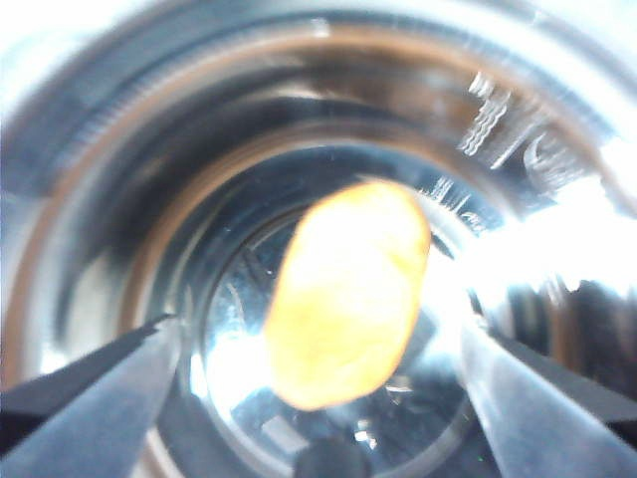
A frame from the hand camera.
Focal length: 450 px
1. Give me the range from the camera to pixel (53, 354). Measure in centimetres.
15.4 centimetres
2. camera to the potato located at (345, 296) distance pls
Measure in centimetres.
15.0 centimetres
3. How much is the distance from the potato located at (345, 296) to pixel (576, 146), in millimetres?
85 millimetres
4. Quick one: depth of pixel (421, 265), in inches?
6.1 inches
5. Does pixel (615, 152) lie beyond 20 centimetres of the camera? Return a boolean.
false
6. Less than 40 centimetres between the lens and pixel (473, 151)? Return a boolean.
true
